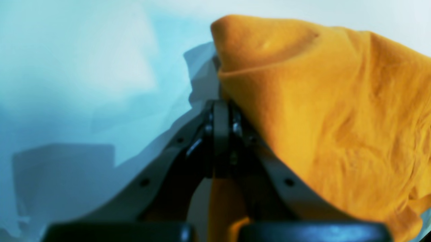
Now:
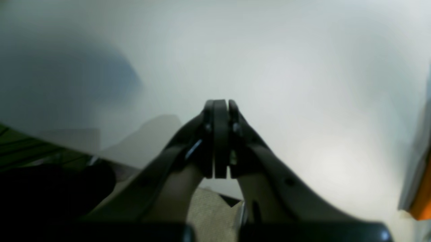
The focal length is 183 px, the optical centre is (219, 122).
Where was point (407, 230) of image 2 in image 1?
out of view
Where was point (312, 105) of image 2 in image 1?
out of view
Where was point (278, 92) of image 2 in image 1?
out of view
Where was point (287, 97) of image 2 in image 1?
out of view
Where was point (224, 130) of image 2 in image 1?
on the gripper
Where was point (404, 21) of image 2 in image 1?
out of view
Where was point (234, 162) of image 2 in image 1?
on the gripper
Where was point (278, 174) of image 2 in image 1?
on the gripper
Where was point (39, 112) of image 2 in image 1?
out of view
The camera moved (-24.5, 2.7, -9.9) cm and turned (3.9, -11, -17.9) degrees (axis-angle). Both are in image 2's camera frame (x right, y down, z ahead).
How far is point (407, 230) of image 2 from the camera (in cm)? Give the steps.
In image 1: out of view, so can't triangulate
Depth by eye ≈ 20.6 cm
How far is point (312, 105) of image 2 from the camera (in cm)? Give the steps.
In image 1: out of view, so can't triangulate
Depth by eye ≈ 19.1 cm
